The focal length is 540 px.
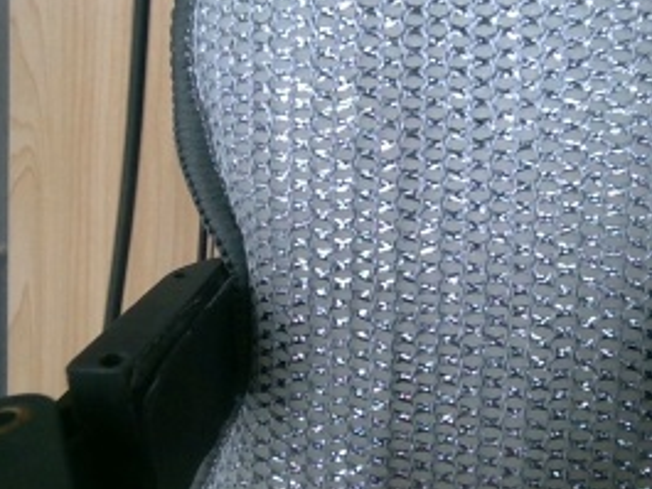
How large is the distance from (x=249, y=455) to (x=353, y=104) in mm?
55

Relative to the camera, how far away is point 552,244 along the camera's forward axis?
7.2 centimetres

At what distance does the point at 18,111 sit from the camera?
33.6 centimetres

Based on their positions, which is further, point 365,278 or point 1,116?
point 1,116

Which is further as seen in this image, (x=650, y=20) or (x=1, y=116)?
(x=1, y=116)

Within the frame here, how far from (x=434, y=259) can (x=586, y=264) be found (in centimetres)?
2.2

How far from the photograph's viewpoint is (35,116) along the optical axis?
33.0 cm

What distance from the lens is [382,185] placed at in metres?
0.075

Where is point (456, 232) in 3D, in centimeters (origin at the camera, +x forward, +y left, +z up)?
(7.4, -1.9, 0.2)

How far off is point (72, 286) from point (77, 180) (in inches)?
2.48

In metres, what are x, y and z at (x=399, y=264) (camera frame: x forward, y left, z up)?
(0.076, -0.011, -0.003)

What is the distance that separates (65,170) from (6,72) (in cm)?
101.1

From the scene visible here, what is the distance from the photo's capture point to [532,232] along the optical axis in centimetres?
7.3

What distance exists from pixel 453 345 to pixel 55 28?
319 millimetres

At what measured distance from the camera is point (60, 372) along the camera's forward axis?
34.8 centimetres

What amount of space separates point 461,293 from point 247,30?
0.157ft

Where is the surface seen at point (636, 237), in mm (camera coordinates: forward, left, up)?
(72, -44, 1)

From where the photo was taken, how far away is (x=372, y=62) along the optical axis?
0.244ft

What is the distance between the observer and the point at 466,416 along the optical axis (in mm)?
76

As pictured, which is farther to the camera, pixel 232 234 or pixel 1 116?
pixel 1 116

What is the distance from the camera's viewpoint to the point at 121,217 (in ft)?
1.007
